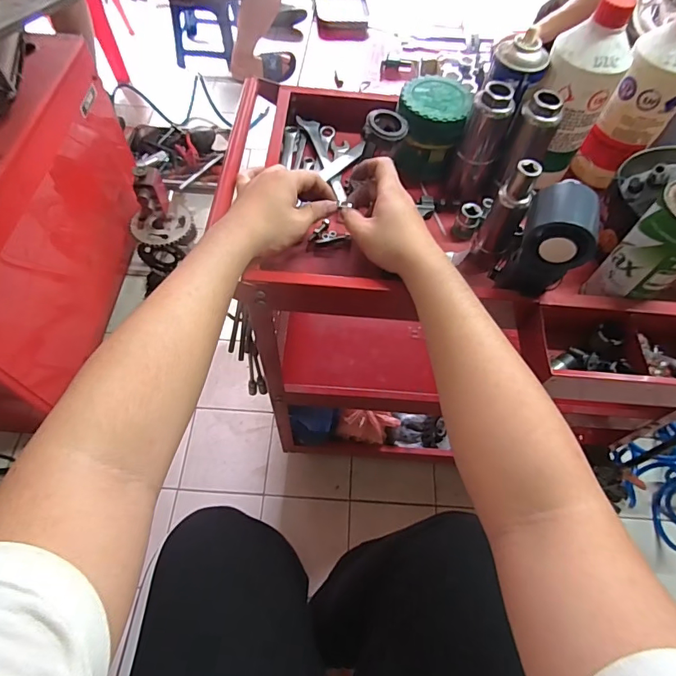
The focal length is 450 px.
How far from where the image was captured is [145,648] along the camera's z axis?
46.8 cm

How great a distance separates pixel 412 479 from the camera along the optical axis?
3.473 feet

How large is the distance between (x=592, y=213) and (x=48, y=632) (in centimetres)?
47.7

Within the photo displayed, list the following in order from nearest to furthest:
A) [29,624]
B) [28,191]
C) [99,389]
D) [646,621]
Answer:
1. [29,624]
2. [646,621]
3. [99,389]
4. [28,191]

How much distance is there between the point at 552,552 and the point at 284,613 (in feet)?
1.193

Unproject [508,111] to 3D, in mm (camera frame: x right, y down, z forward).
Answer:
(198, -263, 522)

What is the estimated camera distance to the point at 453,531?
516mm

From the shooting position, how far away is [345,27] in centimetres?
187.5

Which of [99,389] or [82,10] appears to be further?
[82,10]

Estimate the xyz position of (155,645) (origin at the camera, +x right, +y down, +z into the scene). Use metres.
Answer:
(-0.192, 0.323, 0.472)

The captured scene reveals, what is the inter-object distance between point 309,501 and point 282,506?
65 millimetres

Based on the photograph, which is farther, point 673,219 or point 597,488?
point 673,219

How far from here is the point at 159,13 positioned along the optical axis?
219.4 centimetres

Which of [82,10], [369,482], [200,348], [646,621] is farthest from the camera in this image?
[82,10]

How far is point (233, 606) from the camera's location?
20.20 inches

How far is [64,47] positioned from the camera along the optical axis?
1048 mm

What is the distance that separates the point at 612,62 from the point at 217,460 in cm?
104.0

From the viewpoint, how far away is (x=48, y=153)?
0.968 m

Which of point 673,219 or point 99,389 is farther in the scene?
point 673,219

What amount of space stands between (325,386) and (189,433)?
53.4cm

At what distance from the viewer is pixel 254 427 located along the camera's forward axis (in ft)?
3.729

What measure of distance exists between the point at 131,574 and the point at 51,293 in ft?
4.531

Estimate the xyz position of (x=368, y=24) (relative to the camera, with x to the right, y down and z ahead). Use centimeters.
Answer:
(12.6, -132.0, 189.0)
